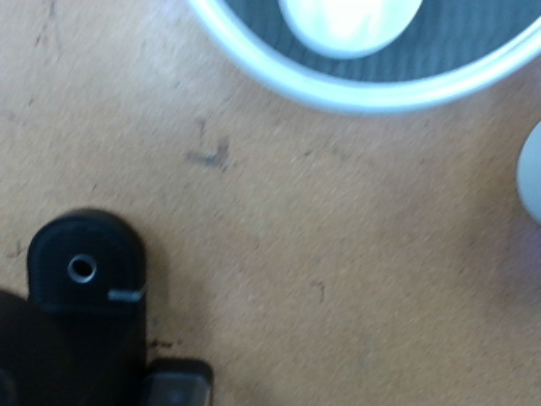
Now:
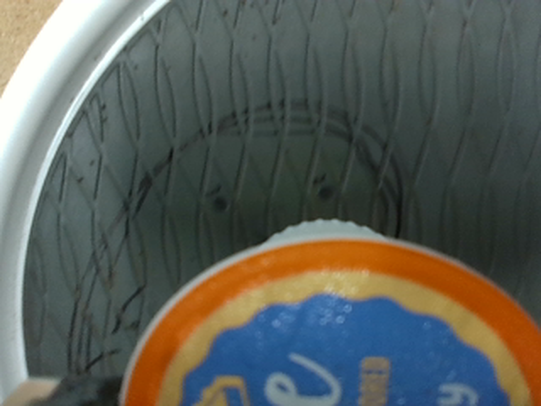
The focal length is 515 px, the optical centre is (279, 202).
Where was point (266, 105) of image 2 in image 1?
out of view
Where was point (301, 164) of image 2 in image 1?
out of view
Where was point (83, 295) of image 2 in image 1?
out of view
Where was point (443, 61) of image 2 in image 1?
out of view
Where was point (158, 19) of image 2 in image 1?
out of view
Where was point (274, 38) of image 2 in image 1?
out of view
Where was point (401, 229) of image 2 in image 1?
out of view
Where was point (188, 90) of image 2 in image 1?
out of view
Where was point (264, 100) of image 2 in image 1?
out of view
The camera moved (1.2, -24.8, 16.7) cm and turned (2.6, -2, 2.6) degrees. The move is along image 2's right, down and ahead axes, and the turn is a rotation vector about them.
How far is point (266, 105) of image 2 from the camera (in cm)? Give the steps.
Same point in image 1: out of view, so can't triangulate
Depth by eye ≈ 13.9 cm
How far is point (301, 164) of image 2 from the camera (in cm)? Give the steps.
Same point in image 1: out of view, so can't triangulate
Depth by eye ≈ 14.3 cm
